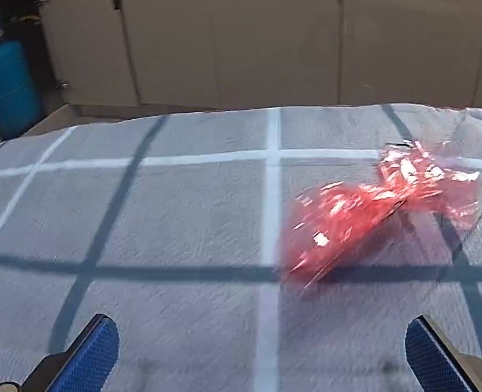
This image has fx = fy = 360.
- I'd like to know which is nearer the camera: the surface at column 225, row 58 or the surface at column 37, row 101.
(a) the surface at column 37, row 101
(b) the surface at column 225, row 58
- b
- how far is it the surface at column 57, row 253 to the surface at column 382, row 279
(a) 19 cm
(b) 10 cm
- a
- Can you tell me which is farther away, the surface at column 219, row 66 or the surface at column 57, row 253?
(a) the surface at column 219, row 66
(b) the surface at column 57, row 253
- a
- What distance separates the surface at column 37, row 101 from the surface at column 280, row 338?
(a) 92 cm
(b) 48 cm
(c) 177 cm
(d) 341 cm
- c
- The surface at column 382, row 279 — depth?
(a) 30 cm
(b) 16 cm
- b
